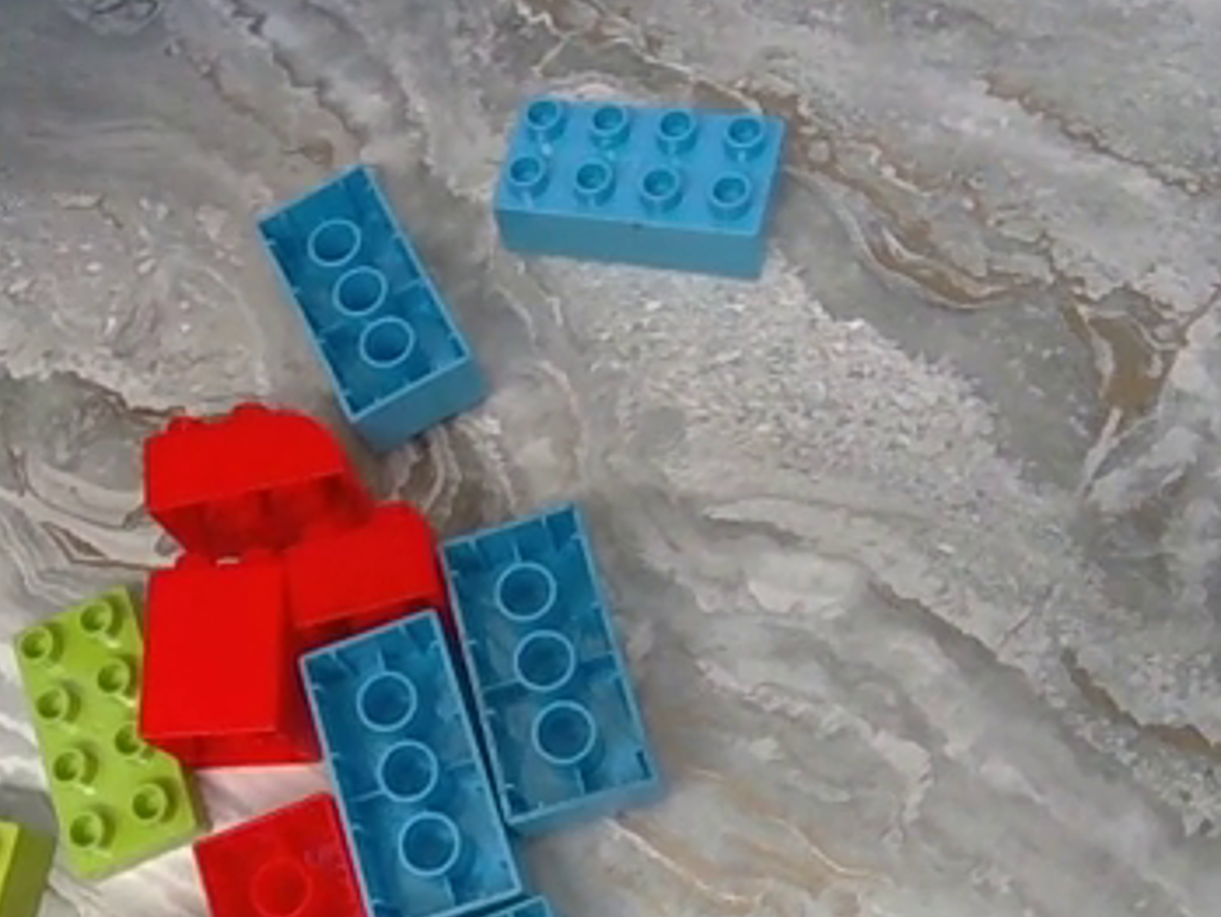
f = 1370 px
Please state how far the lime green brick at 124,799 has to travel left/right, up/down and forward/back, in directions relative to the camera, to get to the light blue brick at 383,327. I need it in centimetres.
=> 5.9 centimetres to the right, 10.9 centimetres up, 0.8 centimetres forward
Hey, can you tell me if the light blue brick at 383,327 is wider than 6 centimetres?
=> No
